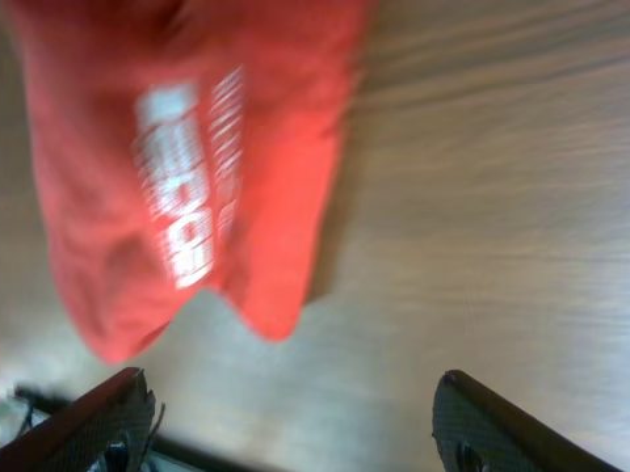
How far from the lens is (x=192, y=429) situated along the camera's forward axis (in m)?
0.426

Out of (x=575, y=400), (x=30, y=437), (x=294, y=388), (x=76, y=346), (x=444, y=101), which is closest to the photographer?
(x=30, y=437)

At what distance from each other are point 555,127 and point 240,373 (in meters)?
0.272

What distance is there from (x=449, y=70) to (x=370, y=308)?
0.431ft

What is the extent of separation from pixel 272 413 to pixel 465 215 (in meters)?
0.236

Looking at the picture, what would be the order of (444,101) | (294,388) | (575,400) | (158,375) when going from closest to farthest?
(444,101) → (575,400) → (294,388) → (158,375)

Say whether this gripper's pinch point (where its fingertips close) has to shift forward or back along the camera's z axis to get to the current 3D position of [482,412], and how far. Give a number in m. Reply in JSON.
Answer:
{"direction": "back", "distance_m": 0.021}

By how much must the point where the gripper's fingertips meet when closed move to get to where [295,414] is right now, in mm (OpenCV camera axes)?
(-10, 104, 233)

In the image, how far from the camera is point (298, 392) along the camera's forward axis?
1.023ft

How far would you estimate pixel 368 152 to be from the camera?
0.197 metres

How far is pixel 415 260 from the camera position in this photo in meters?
0.214

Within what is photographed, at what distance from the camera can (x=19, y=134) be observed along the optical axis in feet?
1.032

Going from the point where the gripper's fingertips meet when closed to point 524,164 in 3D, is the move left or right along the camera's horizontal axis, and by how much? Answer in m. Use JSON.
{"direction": "right", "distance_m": 0.087}

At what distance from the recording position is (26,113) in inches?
11.72

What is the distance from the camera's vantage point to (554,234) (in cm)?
17.9

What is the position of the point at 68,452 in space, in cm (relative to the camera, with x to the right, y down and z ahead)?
(-3.6, 3.2, 6.0)

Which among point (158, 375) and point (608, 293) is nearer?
point (608, 293)

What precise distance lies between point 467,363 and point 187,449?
0.356 m

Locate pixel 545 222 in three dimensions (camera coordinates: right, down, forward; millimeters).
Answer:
(94, -6, 178)

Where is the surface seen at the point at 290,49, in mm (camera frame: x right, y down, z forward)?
(-9, -69, 157)

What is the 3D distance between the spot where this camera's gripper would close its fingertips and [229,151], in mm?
115

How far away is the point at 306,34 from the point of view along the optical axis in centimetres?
15.5

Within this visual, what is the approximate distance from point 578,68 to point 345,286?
0.479 feet

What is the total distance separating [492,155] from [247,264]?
125 millimetres

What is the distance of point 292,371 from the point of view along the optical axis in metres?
0.304

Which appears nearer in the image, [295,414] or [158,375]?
[295,414]

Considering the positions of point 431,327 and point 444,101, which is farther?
point 431,327
